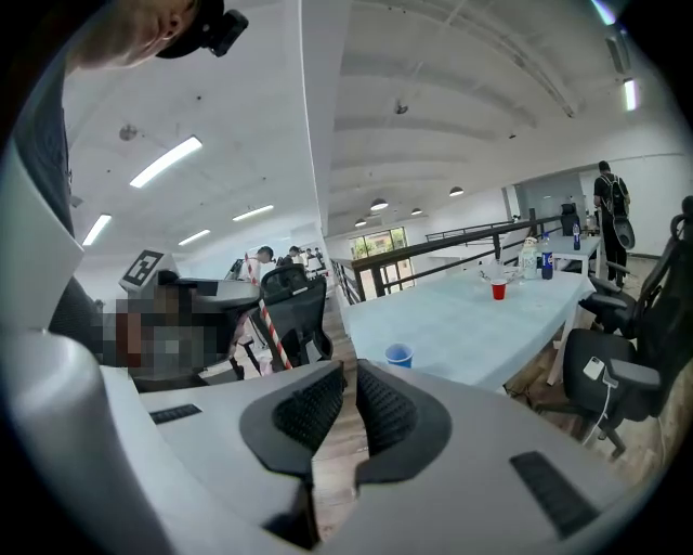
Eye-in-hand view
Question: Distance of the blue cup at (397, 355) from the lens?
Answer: 0.400 meters

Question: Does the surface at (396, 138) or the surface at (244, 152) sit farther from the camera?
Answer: the surface at (396, 138)

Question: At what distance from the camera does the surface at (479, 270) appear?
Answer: 1.022 meters

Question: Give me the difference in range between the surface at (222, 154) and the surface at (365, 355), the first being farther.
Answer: 1.864 meters

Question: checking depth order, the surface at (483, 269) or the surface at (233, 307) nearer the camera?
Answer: the surface at (233, 307)

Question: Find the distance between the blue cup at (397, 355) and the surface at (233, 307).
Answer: 0.389 meters

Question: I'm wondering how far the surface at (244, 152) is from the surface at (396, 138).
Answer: 3.563 meters

